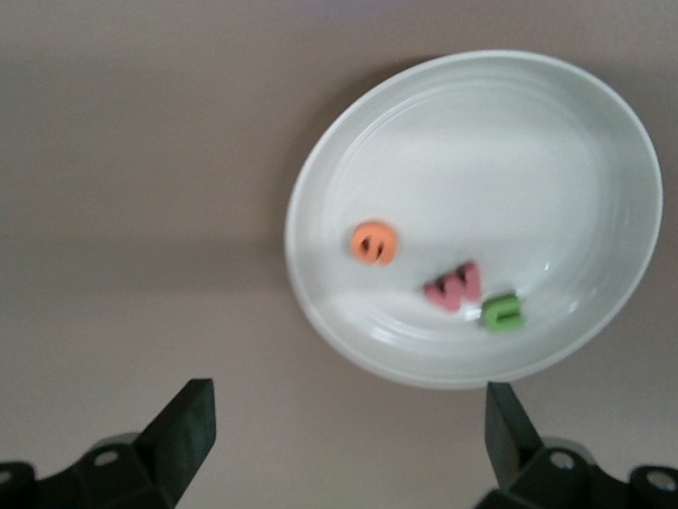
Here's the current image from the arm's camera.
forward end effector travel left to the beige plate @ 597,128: 7.6 cm
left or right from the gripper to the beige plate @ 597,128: Right
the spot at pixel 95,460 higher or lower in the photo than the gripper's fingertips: Lower
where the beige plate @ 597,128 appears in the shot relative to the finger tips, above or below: Above
